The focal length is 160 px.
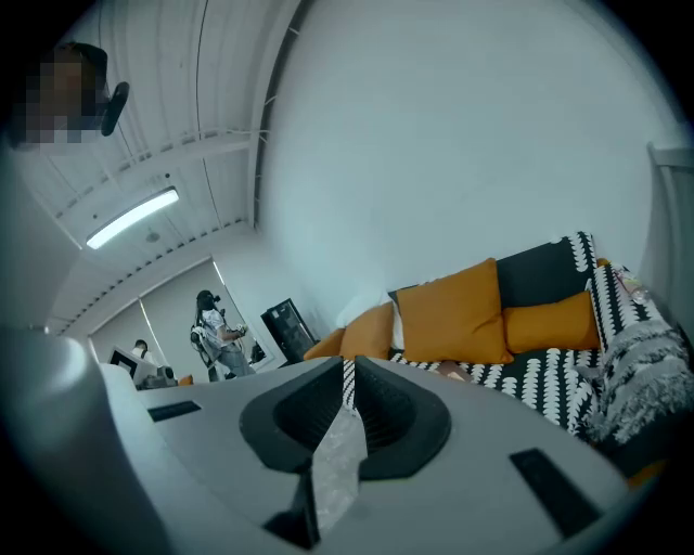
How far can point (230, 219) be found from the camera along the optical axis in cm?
264.9

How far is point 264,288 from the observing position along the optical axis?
283.6 cm

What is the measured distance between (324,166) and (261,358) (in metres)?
3.042

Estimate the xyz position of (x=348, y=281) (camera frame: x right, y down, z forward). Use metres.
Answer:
(0.002, 0.044, 1.456)

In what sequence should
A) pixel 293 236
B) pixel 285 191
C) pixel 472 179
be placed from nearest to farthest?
pixel 472 179 < pixel 285 191 < pixel 293 236

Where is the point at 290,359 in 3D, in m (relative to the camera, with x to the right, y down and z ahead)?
(-0.934, 1.331, 2.390)

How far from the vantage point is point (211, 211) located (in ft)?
7.081

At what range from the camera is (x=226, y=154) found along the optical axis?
1.441 metres

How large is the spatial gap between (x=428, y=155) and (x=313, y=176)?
90.2 centimetres

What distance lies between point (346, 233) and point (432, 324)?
851mm

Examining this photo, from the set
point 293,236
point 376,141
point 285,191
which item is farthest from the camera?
point 293,236

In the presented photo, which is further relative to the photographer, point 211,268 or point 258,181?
point 211,268

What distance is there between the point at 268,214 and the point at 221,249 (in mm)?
1320

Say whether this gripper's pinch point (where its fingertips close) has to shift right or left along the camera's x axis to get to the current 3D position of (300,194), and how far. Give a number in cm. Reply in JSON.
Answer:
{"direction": "left", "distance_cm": 43.4}

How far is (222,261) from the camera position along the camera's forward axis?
8.621ft

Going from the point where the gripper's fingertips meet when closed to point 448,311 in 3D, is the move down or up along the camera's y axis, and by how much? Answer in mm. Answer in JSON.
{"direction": "down", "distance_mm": 88}

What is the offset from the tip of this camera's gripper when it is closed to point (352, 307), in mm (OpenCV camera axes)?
(43, 194, 1188)

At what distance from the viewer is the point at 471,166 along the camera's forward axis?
0.473m

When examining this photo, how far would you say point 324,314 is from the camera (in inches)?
91.46

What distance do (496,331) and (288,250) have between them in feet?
7.580

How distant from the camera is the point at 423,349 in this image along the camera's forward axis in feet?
2.215

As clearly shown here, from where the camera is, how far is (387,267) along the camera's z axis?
1.049 metres

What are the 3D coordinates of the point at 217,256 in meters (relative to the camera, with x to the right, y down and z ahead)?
(-2.457, -0.377, 2.596)

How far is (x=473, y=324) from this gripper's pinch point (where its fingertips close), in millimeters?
606

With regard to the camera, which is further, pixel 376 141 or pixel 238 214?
pixel 238 214

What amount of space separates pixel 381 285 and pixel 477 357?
0.775 meters

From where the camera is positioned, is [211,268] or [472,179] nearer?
[472,179]
